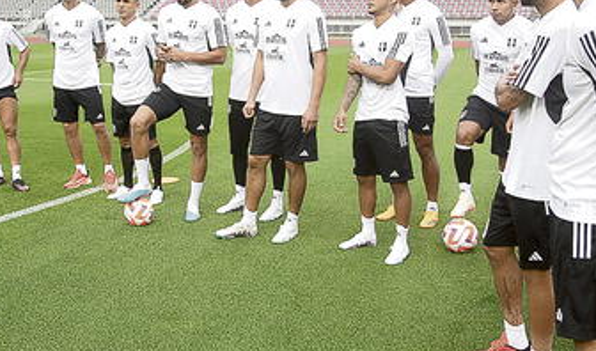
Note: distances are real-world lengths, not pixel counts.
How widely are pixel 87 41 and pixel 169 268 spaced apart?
422cm

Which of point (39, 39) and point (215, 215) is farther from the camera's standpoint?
point (39, 39)

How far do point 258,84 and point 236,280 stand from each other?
87.6 inches

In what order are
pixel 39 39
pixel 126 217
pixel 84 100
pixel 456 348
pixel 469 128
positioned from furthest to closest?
pixel 39 39 → pixel 84 100 → pixel 126 217 → pixel 469 128 → pixel 456 348

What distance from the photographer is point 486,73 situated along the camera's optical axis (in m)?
7.34

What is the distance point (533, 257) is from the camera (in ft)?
12.2

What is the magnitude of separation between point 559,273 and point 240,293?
2870 mm

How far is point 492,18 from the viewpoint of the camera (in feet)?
23.9

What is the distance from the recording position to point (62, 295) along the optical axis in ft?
16.8

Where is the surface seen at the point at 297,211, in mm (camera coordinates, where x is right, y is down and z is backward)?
(-16, 369, -6726)

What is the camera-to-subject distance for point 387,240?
6748 mm

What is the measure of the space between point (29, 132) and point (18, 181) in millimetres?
4667

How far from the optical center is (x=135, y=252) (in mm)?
6129

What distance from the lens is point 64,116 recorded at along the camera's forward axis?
29.1ft

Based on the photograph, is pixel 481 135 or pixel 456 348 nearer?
pixel 456 348

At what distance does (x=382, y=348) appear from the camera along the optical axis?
14.3 feet

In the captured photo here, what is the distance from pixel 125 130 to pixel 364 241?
11.7 ft

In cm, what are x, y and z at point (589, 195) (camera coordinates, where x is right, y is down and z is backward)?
(117, 9, -277)

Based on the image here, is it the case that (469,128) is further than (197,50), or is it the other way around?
(197,50)

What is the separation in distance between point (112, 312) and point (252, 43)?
3330mm

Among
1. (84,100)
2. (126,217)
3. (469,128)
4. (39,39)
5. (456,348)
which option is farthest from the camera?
(39,39)

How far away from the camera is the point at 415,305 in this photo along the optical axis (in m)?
5.08

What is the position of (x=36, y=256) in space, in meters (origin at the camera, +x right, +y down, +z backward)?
(-2.39, 0.74, -5.97)
